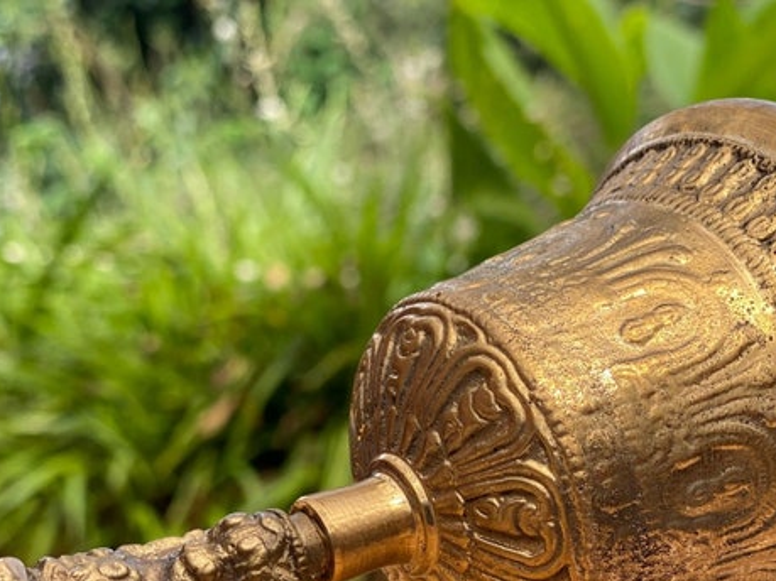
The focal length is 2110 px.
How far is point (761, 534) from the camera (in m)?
0.290
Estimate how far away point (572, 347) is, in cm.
28.5
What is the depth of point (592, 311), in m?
0.289
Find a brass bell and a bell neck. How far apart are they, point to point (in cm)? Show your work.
Brass bell: at (683, 421), depth: about 28.5 cm
Bell neck: at (371, 524), depth: about 29.3 cm
Gap in the image plane: about 4.4 cm
Depth gap = 29.3 - 28.5 = 0.8 cm
Total distance = sqrt(gap in the image plane^2 + depth gap^2) = sqrt(4.4^2 + 0.8^2) = 4.5 cm
